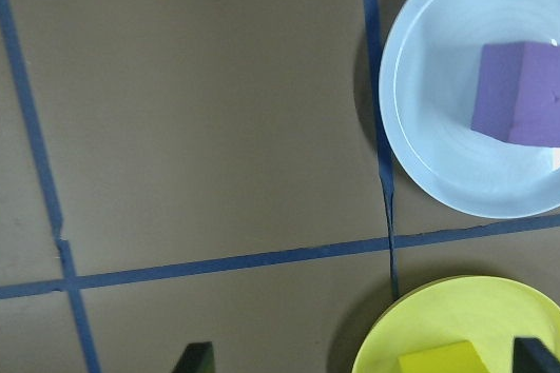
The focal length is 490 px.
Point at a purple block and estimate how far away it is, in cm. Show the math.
Pixel: (543, 94)
Edge pixels: (539, 145), (550, 45)
Span in the image = √((550 − 539)² + (145 − 45)²) = 101 px
Actual span ≈ 5.9 cm
Distance = focal length × actual span / span in the image = 490 × 5.9 / 101 = 28.6 cm
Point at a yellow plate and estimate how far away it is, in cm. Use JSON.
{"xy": [482, 310], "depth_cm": 38.2}
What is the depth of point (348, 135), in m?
0.349
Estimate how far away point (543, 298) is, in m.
0.375
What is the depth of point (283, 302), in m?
0.376
